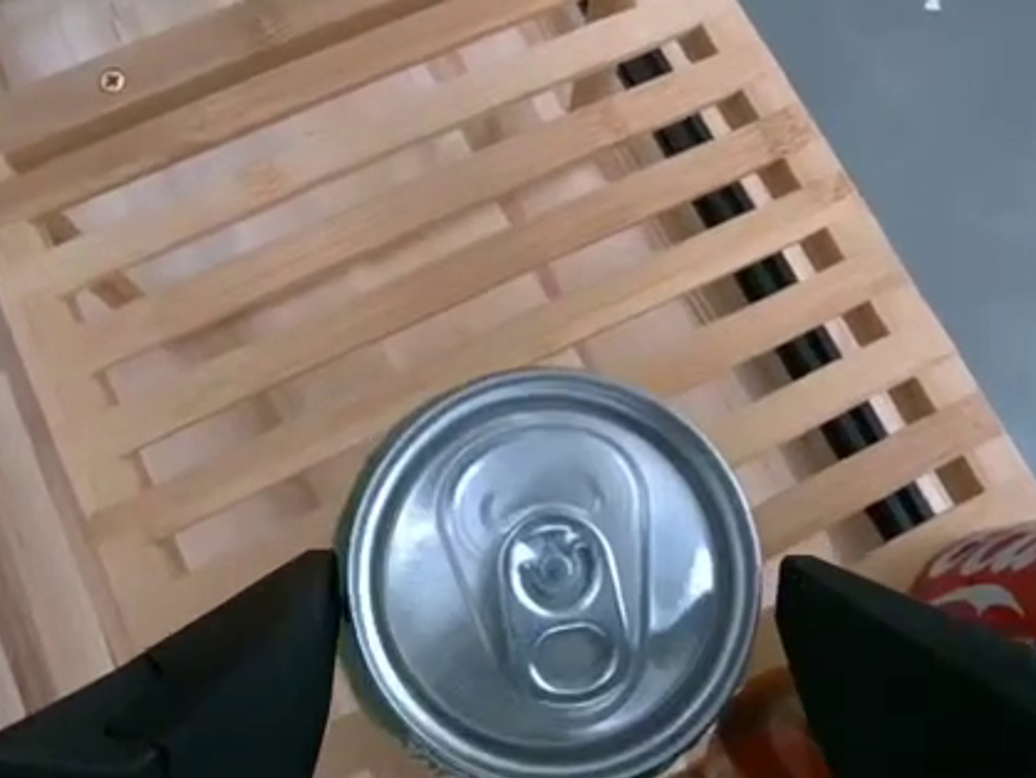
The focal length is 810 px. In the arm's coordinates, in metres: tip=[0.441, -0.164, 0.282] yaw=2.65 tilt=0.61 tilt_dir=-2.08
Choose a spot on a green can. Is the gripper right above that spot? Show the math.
Green can: at (551, 583)
Where the gripper would land: (582, 580)
Error right in the picture ≈ -0.004 m
Error up in the picture ≈ -0.001 m
Picture right, in the arm's axes = (cos(yaw), sin(yaw)) = (cos(2.65), sin(2.65)) = (-0.882, 0.472)
Picture up, in the arm's axes = (-sin(yaw), cos(yaw)) = (-0.472, -0.882)
Move = error right × picture right + error up × picture up = -0.004 × (-0.882, 0.472) + (-0.001) × (-0.472, -0.882) = (0.004, -0.001) m
New position = tip + move = (0.441, -0.164) + (0.004, -0.001) = (0.445, -0.165) m
Length of the move = √(0.004² + (-0.001)²) = 0.004 m
Lined up (within 0.02 m)? 0.004 < 0.02, so yes
